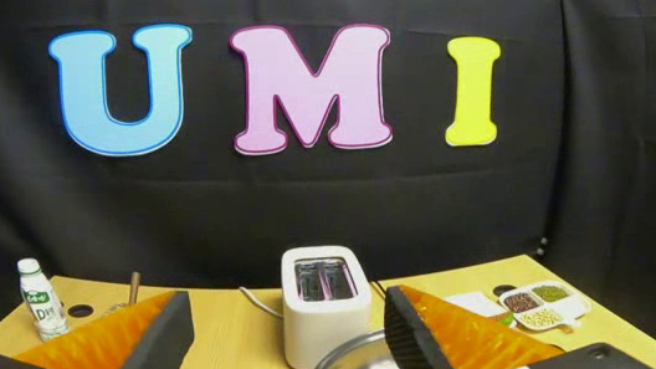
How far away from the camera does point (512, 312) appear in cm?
63.7

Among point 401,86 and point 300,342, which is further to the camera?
point 401,86

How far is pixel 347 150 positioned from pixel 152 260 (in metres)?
0.554

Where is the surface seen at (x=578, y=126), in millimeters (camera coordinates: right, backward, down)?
(737, -1003, -153)

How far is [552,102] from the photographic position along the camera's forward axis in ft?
3.372

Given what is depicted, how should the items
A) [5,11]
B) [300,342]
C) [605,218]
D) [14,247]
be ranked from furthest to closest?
1. [605,218]
2. [14,247]
3. [5,11]
4. [300,342]

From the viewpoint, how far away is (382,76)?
0.894m

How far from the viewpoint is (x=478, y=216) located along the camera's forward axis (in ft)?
3.471

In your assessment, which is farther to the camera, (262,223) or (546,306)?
(262,223)

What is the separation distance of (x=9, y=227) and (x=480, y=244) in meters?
1.243

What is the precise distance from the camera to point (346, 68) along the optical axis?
2.853 feet

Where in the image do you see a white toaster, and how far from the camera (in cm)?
(324, 303), 53.5 cm

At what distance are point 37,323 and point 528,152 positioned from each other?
4.035 ft

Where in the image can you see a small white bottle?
(39, 297)

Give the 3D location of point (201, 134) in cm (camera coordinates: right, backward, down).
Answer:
(-27.4, -84.2, -11.7)

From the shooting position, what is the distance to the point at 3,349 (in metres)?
0.473

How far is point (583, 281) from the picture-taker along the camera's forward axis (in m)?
1.024

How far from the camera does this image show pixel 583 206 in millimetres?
1020

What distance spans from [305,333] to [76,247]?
638 millimetres
